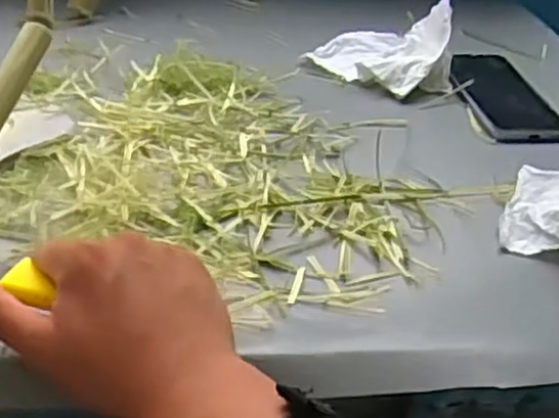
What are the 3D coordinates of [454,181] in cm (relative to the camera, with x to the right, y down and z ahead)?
(13.6, -2.1, 58.5)

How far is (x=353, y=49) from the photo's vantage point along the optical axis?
777mm

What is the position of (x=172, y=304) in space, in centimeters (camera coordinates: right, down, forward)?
(-5.3, 4.7, 37.4)

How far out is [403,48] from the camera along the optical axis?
0.77m

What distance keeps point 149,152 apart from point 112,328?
0.785ft

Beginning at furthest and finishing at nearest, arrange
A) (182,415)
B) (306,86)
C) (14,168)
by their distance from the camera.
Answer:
1. (306,86)
2. (14,168)
3. (182,415)

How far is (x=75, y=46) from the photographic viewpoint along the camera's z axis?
2.442 ft

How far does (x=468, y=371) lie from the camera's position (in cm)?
41.7

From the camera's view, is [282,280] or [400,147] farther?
[400,147]

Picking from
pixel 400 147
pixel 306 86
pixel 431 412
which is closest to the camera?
pixel 400 147

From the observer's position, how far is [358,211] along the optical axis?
0.54 meters

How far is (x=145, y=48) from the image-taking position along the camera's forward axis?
2.481 ft

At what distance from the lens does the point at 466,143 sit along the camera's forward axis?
2.102 ft

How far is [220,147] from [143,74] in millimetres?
141

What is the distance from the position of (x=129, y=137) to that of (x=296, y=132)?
0.14 metres

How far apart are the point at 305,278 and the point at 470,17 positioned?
20.43 inches

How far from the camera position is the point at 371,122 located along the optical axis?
0.66 m

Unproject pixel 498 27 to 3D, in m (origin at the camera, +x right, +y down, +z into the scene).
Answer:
(0.247, -0.205, 0.855)

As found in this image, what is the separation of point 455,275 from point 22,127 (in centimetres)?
35.0

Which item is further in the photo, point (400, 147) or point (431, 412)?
point (431, 412)

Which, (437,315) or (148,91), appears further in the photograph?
(148,91)

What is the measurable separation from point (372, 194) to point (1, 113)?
0.26 meters

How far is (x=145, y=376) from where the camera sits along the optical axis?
1.154 feet
